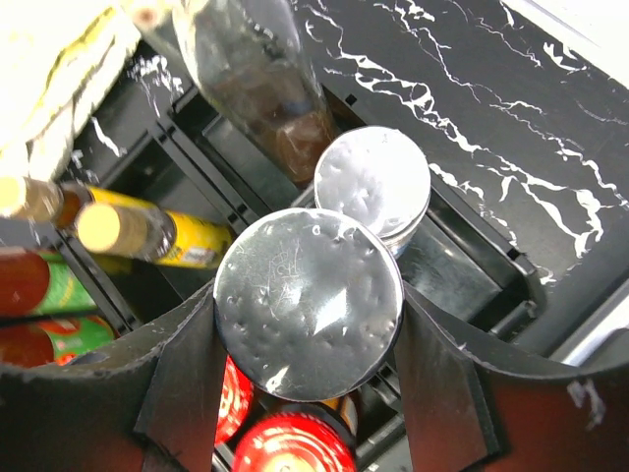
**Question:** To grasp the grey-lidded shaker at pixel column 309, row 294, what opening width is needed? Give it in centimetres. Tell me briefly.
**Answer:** roughly 5.6 centimetres

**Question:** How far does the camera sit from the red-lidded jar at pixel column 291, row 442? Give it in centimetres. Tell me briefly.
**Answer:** Maybe 19.7 centimetres.

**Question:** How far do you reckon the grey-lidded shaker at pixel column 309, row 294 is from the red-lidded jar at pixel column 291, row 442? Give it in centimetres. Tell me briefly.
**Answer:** About 12.2 centimetres, straight-line.

